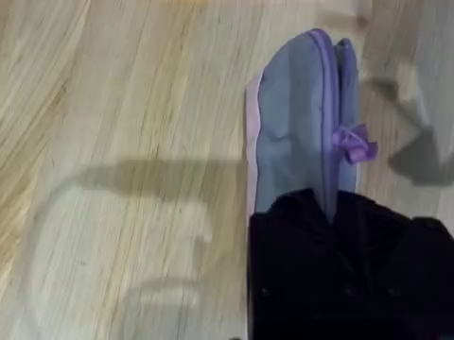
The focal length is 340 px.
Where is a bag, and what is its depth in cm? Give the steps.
Position in the image: (308, 144)
Opposite edges: (310, 30), (312, 190)
Span in the image = √((312 - 310)² + (190 - 30)²) = 160 px
Physical span ≈ 8.9 cm
Depth = focal length · physical span / span in the image = 340 · 8.9 / 160 = 18.9 cm
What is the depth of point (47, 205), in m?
0.264
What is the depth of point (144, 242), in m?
0.268
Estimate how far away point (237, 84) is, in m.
0.284
